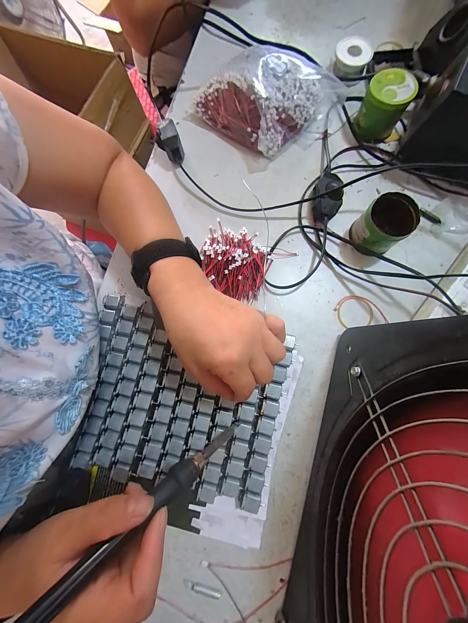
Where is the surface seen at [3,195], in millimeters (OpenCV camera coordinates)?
(-134, -67, 133)

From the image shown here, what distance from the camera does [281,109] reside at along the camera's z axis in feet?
1.007

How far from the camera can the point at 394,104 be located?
0.288 m

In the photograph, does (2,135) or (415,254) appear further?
(415,254)

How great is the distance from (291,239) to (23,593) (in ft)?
1.250

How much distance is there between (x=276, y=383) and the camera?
10.62 inches

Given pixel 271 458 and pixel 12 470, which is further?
pixel 271 458

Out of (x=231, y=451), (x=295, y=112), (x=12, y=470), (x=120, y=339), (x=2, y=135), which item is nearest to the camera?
(x=2, y=135)

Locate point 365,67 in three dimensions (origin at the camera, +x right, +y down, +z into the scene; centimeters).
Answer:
(19.4, -36.0, 33.8)

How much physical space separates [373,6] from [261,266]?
0.499 metres

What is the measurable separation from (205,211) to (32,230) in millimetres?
220

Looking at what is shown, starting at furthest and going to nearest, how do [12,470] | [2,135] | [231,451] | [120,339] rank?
[120,339], [231,451], [12,470], [2,135]

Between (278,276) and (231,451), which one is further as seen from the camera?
(278,276)

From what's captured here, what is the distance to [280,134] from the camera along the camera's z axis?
0.316 meters

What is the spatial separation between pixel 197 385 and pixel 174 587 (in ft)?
0.705

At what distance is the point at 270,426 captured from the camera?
0.845 feet

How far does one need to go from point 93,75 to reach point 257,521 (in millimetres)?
769

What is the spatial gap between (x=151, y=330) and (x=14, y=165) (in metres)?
0.184

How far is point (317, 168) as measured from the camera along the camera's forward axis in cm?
32.4

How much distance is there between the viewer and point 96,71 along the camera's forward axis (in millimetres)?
429

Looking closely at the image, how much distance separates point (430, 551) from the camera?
12.7 cm

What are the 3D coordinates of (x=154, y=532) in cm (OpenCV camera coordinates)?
(-5.4, 15.1, 15.6)

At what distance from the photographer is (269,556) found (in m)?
0.249
